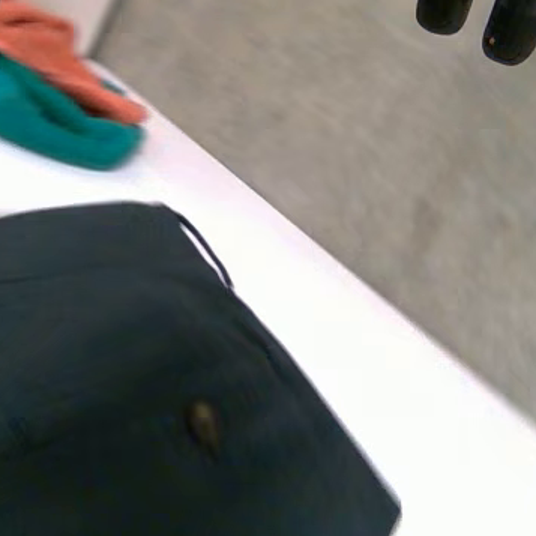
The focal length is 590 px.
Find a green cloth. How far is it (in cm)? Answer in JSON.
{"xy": [17, 107], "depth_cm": 52.4}
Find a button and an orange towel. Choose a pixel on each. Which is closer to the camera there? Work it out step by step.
Button: at (203, 425), depth ≈ 32.8 cm
Orange towel: at (27, 35), depth ≈ 61.3 cm
Comparison: 32.8 < 61.3
Closer to the camera: button
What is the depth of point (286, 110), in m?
0.776
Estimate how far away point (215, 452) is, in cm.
31.8
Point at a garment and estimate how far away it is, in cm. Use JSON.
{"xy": [44, 385], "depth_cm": 26.6}
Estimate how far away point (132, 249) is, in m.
0.456
